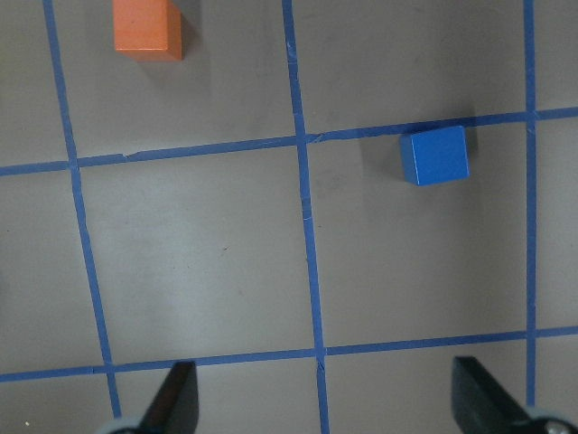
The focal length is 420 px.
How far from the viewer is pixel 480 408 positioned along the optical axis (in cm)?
12.3

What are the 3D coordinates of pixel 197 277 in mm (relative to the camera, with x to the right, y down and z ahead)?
(-108, 70, 466)

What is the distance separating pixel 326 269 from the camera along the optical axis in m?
0.461

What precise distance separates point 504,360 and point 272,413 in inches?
10.80

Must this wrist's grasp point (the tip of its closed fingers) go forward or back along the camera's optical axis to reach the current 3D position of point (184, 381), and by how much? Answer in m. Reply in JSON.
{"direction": "back", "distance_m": 0.030}

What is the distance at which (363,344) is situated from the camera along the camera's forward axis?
0.474m

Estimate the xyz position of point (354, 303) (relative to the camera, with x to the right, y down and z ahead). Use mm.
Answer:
(67, 100, 467)

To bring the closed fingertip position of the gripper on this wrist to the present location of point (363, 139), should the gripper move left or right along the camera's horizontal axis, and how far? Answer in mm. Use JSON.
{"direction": "right", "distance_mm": 61}

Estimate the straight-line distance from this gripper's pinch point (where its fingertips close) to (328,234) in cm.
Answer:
29.8

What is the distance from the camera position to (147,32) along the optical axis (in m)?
0.378

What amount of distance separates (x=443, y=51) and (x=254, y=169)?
0.227 m

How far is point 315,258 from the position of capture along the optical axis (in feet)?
1.506

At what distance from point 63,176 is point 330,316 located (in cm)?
33.0

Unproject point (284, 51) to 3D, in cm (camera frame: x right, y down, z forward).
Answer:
(-1.0, -16.5, 42.5)

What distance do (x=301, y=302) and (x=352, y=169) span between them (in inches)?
6.21

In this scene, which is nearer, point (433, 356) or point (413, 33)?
point (413, 33)

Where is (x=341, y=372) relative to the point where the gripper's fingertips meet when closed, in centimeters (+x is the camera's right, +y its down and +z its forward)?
(4.4, 12.2, 32.1)

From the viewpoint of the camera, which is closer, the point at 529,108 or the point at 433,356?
the point at 529,108

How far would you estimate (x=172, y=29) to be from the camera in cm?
39.1

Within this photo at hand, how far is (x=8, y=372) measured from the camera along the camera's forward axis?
49.0 centimetres

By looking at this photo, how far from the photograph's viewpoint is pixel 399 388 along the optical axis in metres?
0.482

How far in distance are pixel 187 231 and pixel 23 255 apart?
7.41 inches

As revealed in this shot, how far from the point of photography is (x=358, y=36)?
1.381 feet

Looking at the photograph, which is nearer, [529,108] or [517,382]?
[529,108]

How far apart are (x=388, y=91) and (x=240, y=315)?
290mm
